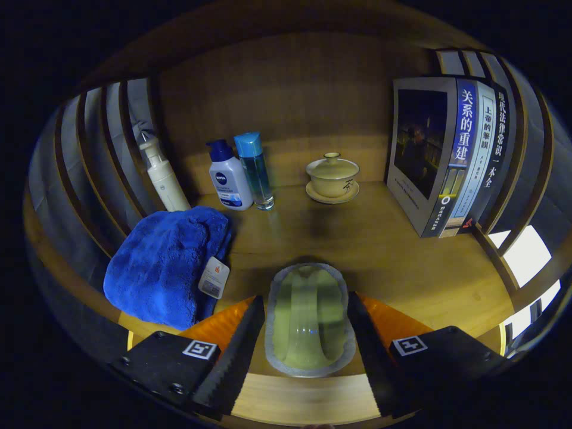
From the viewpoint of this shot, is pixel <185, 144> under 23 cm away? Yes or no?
no
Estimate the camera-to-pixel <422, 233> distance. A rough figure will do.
22 cm
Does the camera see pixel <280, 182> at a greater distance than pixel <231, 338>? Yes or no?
yes
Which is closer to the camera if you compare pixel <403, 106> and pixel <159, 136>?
pixel <403, 106>
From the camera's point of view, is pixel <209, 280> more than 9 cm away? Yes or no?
yes
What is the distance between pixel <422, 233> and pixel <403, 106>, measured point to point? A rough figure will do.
22 cm
